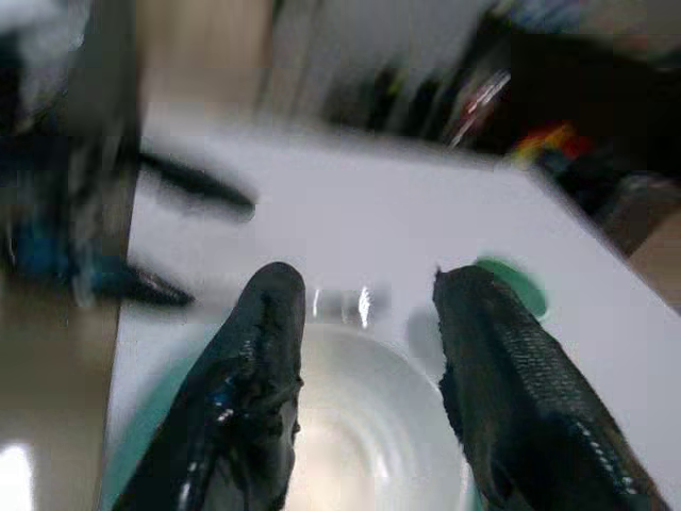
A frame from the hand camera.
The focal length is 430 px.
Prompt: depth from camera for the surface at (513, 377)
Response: I'd estimate 0.062m.

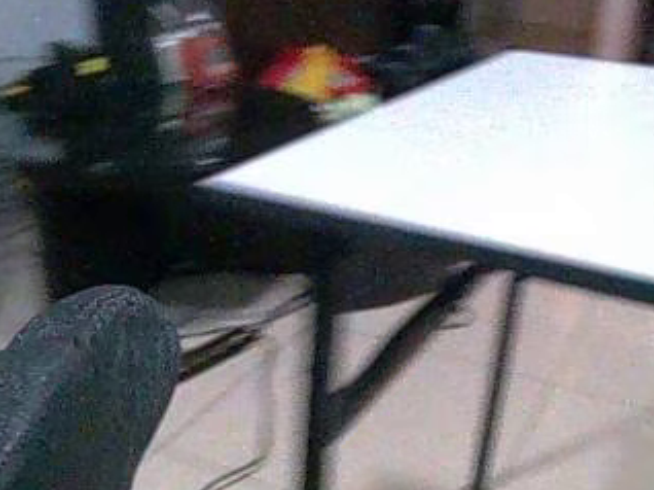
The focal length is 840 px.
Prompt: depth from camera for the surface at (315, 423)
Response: I'd estimate 0.703m.

